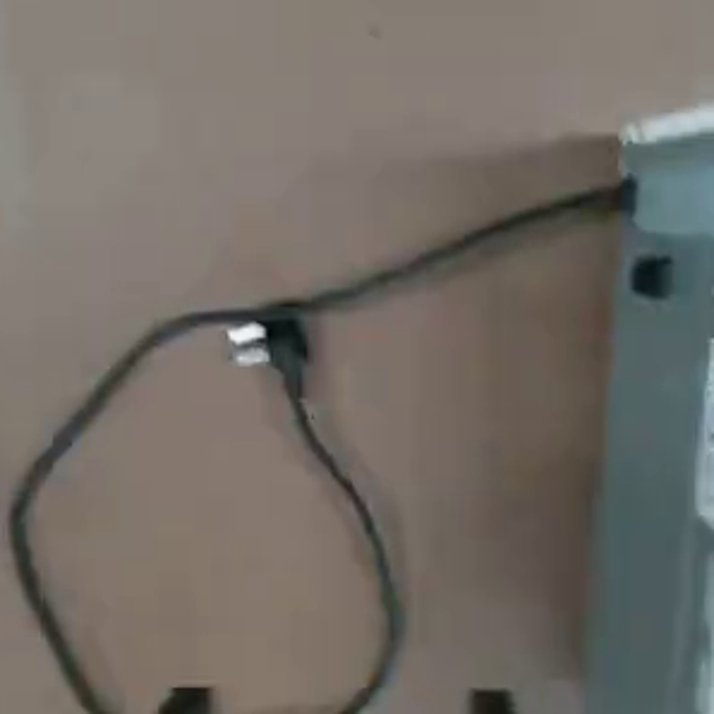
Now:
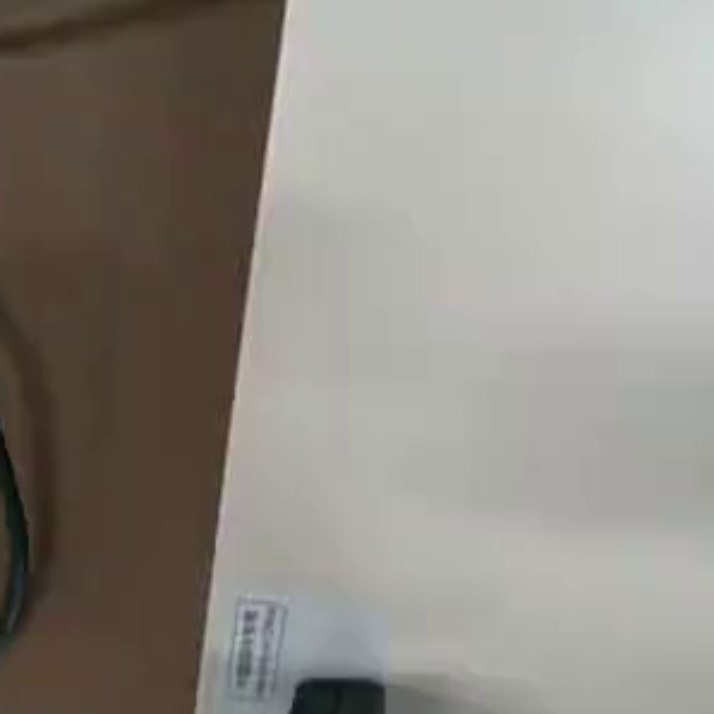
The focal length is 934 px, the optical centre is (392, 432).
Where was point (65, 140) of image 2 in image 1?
[407, 363]
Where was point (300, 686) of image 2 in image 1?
on the gripper
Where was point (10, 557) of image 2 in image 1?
[380, 638]
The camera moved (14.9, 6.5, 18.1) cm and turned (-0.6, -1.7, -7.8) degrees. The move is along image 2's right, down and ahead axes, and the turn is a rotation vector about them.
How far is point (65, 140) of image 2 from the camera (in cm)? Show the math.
Match in image 1: (407, 363)
Lens distortion: small
With the camera's turn undone = (407, 363) rotated by (0.6, 1.7, 7.8) degrees = (445, 358)
Parallax in x = 445 − 65 = 380 px
Pixels from centre = 445 − 392 = 53 px
Depth = (focal length × move right − pixels from centre × move ahead) / parallax = (934 × 14.9 − 53 × 18.1) / 380 = (13916.6 − 959.3) / 380 = 12957.3 / 380 = 34.1 cm
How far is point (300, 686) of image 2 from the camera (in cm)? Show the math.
Match in image 1: it moves with the camera, so can't triangulate
Depth ≈ 14.9 cm
